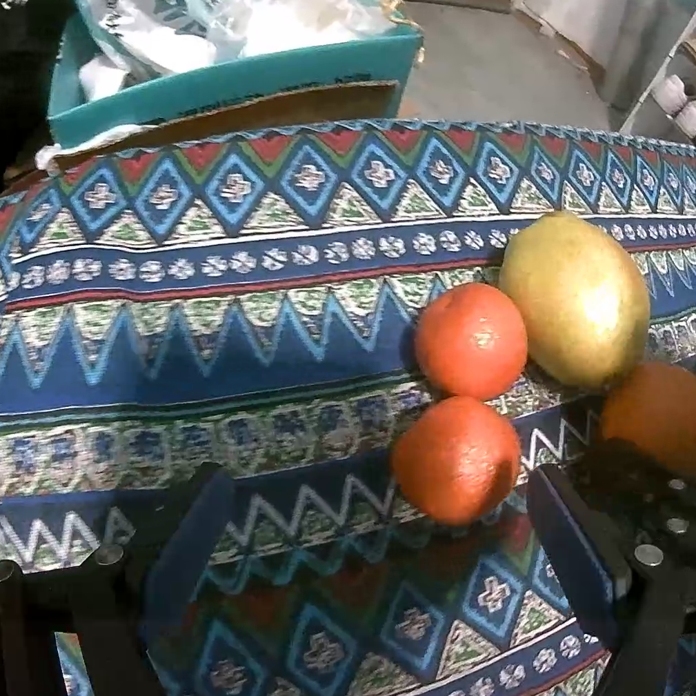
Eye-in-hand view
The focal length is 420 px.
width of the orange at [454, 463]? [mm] Roughly 43 millimetres.
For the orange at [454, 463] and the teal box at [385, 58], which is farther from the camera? The teal box.
